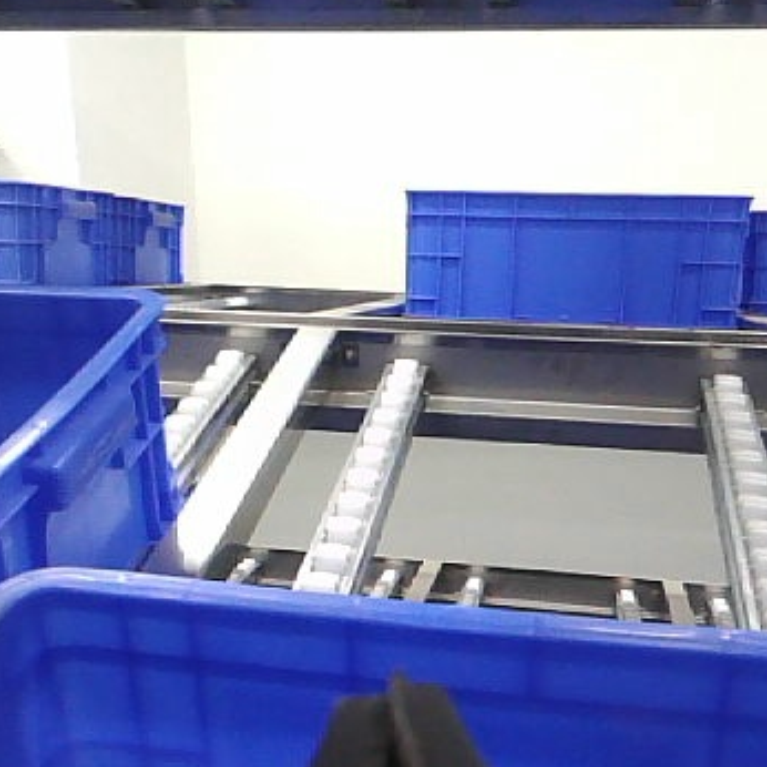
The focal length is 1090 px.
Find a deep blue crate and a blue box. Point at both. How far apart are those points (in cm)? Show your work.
Deep blue crate: pixel (590, 258), depth: about 142.4 cm
Blue box: pixel (83, 765), depth: about 47.7 cm
Offset in the image plane: about 58.1 cm
Depth offset = 142.4 - 47.7 = 94.7 cm
Distance = sqrt(offset in the image plane^2 + depth offset^2) = sqrt(58.1^2 + 94.7^2) = 111.1 cm
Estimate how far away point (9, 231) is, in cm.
152.6
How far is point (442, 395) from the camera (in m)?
1.104
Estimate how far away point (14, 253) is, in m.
1.536
